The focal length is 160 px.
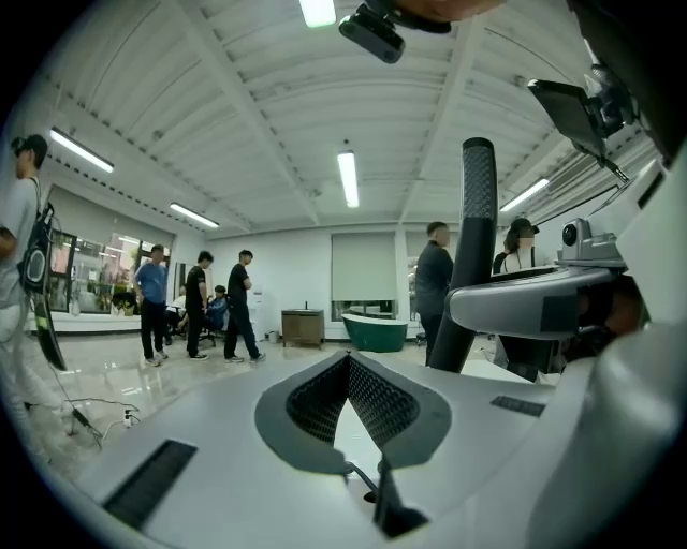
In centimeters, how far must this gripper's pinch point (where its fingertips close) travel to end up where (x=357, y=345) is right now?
290.0

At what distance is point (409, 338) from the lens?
10.307 ft

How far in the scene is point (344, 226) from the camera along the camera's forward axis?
12.177 ft

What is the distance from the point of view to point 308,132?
1484 millimetres

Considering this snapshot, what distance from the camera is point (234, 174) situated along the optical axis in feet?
6.451

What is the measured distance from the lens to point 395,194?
272.6 cm

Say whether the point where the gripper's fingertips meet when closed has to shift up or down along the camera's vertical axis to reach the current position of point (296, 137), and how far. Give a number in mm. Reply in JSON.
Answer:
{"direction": "up", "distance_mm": 1625}

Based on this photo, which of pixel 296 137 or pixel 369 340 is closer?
pixel 296 137

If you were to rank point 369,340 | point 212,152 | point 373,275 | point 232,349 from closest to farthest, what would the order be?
point 212,152 < point 232,349 < point 369,340 < point 373,275

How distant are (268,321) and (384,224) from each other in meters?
3.501

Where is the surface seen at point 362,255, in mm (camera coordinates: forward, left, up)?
(3610, -406, 351)

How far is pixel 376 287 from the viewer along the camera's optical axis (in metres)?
3.498

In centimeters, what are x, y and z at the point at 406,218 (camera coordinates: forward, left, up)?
(335.1, -136.9, 117.5)

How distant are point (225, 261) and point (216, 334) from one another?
189.5cm

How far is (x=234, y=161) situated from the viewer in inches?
67.83

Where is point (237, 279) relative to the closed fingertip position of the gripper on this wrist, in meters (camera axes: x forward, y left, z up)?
(1.815, 1.422, -0.055)

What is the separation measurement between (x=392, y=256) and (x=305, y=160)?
101.63 inches

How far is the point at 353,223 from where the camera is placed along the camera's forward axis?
3.458 m

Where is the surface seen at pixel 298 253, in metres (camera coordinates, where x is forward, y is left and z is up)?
(3.668, 1.052, 0.412)

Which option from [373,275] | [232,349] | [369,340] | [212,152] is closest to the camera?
[212,152]

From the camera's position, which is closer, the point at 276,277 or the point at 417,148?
the point at 417,148

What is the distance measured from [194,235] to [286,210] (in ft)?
9.408

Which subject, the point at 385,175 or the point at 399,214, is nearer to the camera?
the point at 385,175

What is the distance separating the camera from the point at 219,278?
3.656m

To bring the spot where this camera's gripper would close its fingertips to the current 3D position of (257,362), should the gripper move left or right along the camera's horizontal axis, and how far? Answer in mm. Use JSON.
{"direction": "left", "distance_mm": 1250}

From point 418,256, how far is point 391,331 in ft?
5.996

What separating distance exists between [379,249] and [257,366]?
3191mm
